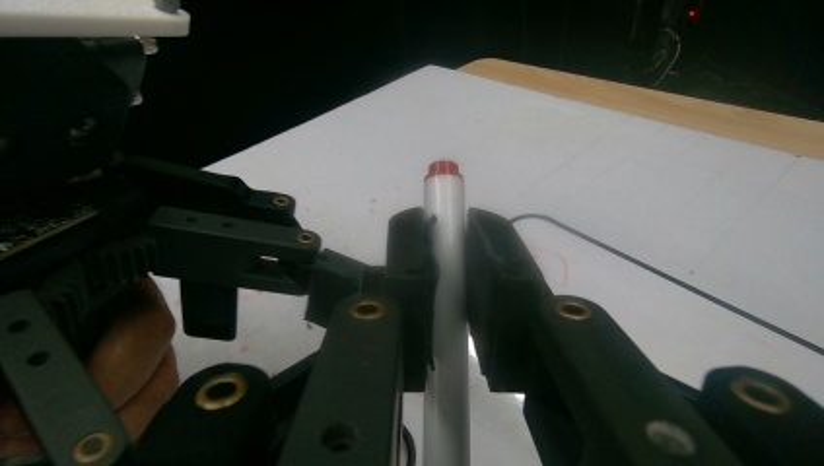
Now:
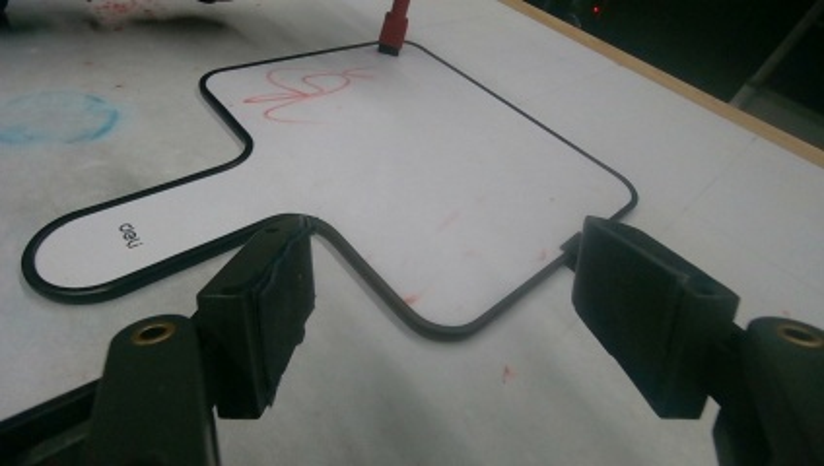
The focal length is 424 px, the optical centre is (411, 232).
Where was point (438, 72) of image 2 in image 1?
[583, 254]
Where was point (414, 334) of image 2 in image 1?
out of view
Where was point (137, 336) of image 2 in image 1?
on the gripper
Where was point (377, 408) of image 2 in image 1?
out of view
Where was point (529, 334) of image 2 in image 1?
out of view
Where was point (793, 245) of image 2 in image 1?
out of view
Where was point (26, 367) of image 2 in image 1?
out of view
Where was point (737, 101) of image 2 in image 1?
out of view
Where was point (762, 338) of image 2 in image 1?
on the gripper
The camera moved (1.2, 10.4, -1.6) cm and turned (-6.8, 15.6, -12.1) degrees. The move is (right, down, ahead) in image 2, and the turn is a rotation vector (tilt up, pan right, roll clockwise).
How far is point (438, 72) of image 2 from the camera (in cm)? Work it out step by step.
Same point in image 1: (583, 254)
Lens distortion: small
With the camera's turn undone = (583, 254) rotated by (6.8, -15.6, 12.1) degrees = (457, 225)
Shift in y = 225 - 72 = 153 px
Pixels from centre = 225 - 232 = -7 px
Depth = (focal length × move down - pixels from centre × move ahead) / shift = (424 × 10.4 - (-7) × (-1.6)) / 153 = (4409.6 - 11.2) / 153 = 4398.4 / 153 = 28.7 cm
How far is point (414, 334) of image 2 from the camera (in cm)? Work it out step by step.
Same point in image 1: out of view, so can't triangulate
Estimated depth ≈ 14.7 cm
